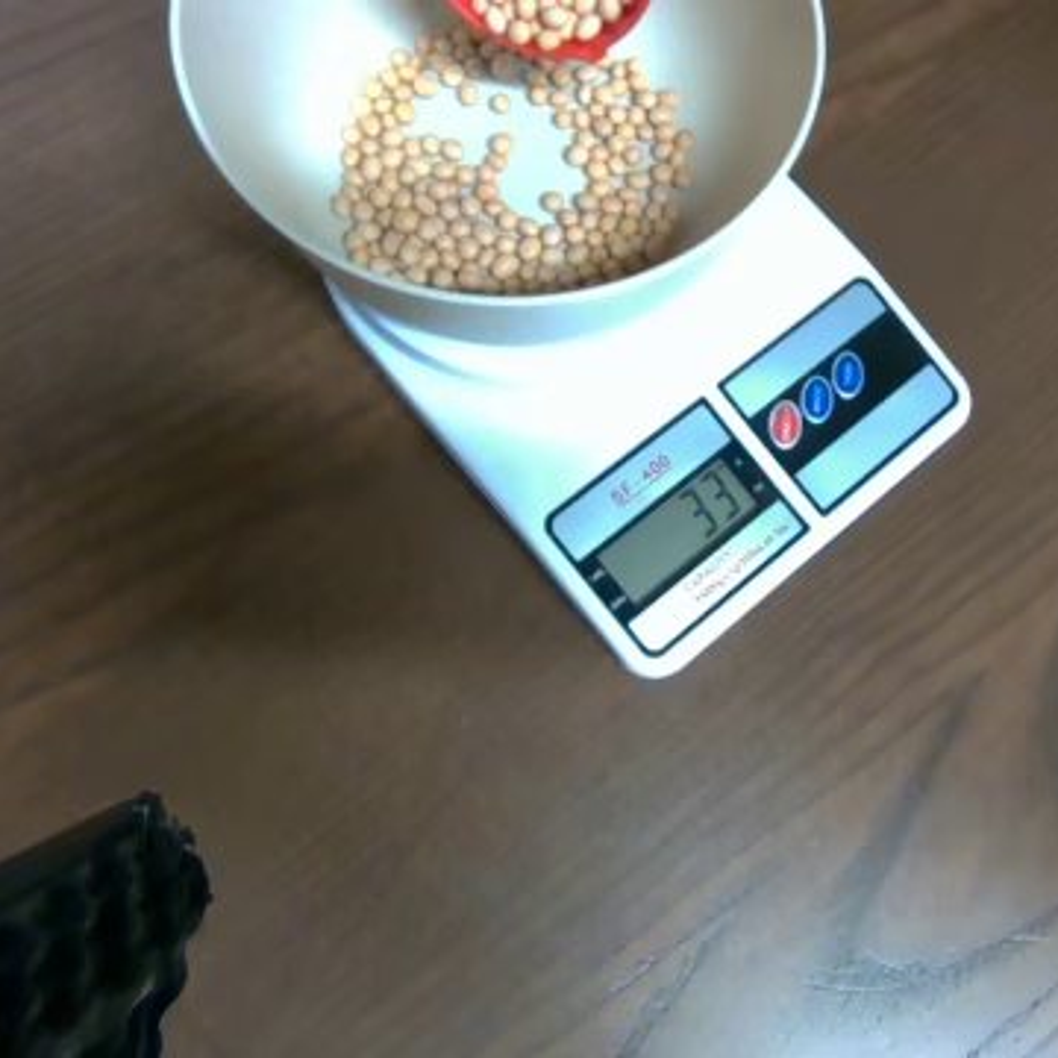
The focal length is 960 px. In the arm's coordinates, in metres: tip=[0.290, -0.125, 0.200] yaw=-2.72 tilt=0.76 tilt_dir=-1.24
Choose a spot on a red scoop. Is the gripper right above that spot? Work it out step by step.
Red scoop: at (580, 48)
Where the gripper would land: (589, 836)
Error right in the image ≈ -0.012 m
Error up in the image ≈ 0.199 m
Image right, in the arm's axes = (cos(yaw), sin(yaw)) = (cos(-2.72), sin(-2.72)) = (-0.912, -0.409)
Image up, in the arm's axes = (-sin(yaw), cos(yaw)) = (0.409, -0.912)
Move = error right × image right + error up × image up = -0.012 × (-0.912, -0.409) + 0.199 × (0.409, -0.912) = (0.092, -0.177) m
Goal = tip + move = (0.290, -0.125) + (0.092, -0.177) = (0.382, -0.302) m
Distance to move = √(0.092² + (-0.177)²) = 0.199 m
Lined up (within 0.02 m)? 0.199 ≥ 0.02, so no
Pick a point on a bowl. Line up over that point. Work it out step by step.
Bowl: at (280, 60)
Where the gripper would land: (589, 836)
Error right in the image ≈ -0.097 m
Error up in the image ≈ 0.211 m
Image right, in the arm's axes = (cos(yaw), sin(yaw)) = (cos(-2.72), sin(-2.72)) = (-0.912, -0.409)
Image up, in the arm's axes = (-sin(yaw), cos(yaw)) = (0.409, -0.912)
Move = error right × image right + error up × image up = -0.097 × (-0.912, -0.409) + 0.211 × (0.409, -0.912) = (0.175, -0.153) m
Goal = tip + move = (0.290, -0.125) + (0.175, -0.153) = (0.465, -0.278) m
Distance to move = √(0.175² + (-0.153)²) = 0.232 m
Lined up before moving (within 0.02 m)? 0.232 ≥ 0.02, so no
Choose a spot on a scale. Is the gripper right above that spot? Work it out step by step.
Scale: at (686, 442)
Where the gripper would land: (589, 836)
Error right in the image ≈ 0.026 m
Error up in the image ≈ 0.120 m
Image right, in the arm's axes = (cos(yaw), sin(yaw)) = (cos(-2.72), sin(-2.72)) = (-0.912, -0.409)
Image up, in the arm's axes = (-sin(yaw), cos(yaw)) = (0.409, -0.912)
Move = error right × image right + error up × image up = 0.026 × (-0.912, -0.409) + 0.120 × (0.409, -0.912) = (0.025, -0.120) m
Goal = tip + move = (0.290, -0.125) + (0.025, -0.120) = (0.315, -0.245) m
Distance to move = √(0.025² + (-0.120)²) = 0.123 m
Lined up (within 0.02 m)? 0.123 ≥ 0.02, so no
